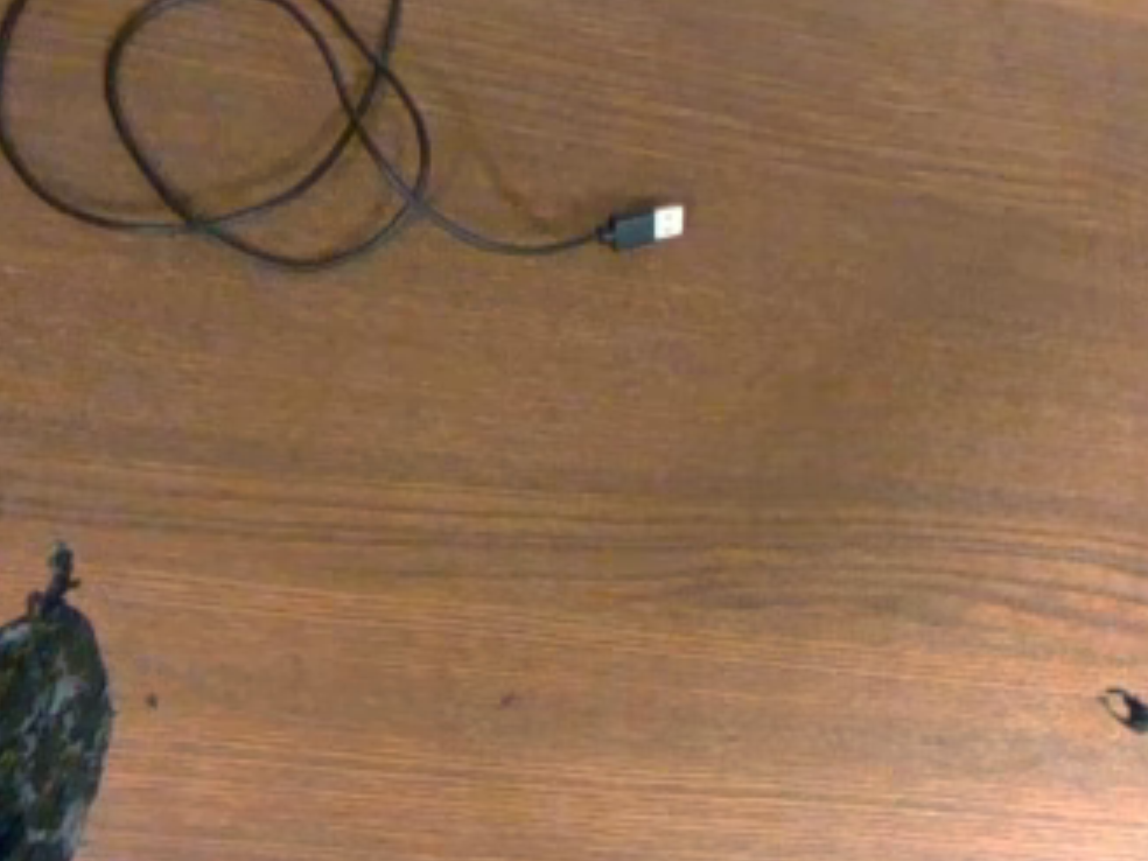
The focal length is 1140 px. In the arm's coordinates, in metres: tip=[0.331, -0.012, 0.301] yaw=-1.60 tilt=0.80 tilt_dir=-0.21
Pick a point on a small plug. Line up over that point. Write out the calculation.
Small plug: at (635, 229)
Going straight down, the gripper lands at: (490, 669)
Offset right in the picture ≈ 0.043 m
Offset up in the picture ≈ 0.158 m
Picture right, in the arm's axes = (cos(yaw), sin(yaw)) = (cos(-1.60), sin(-1.60)) = (-0.029, -1.000)
Picture up, in the arm's axes = (-sin(yaw), cos(yaw)) = (1.000, -0.029)
Move = offset right * picture right + offset up * picture up = 0.043 * (-0.029, -1.000) + 0.158 * (1.000, -0.029) = (0.157, -0.048) m
Goal = tip + move = (0.331, -0.012) + (0.157, -0.048) = (0.488, -0.060) m
Distance to move = sqrt(0.157^2 + (-0.048)^2) = 0.164 m
Lined up before the move (within 0.02 m)? 0.164 >= 0.02, so no
